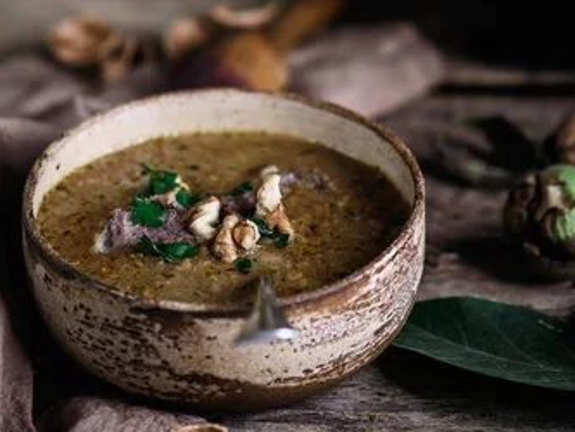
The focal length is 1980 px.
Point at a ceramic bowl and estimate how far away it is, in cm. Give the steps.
Position in the image: (201, 329)
Endpoints: (31, 280), (422, 256)
Apparent span = sqrt((422 - 31)^2 + (280 - 256)^2) = 392 px
Actual span ≈ 14.6 cm
Distance from the camera = focal length * actual span / apparent span = 1980 * 14.6 / 392 = 73.7 cm
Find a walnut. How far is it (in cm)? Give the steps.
Position in the image: (92, 45)
Endpoints: (50, 31), (133, 59)
Apparent span = sqrt((133 - 50)^2 + (59 - 31)^2) = 88 px
Actual span ≈ 4.5 cm
Distance from the camera = focal length * actual span / apparent span = 1980 * 4.5 / 88 = 101.2 cm
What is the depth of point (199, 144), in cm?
84.5
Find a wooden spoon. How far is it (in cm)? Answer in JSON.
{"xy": [266, 42], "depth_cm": 97.7}
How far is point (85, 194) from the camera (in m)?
0.807
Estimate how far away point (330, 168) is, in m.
0.825
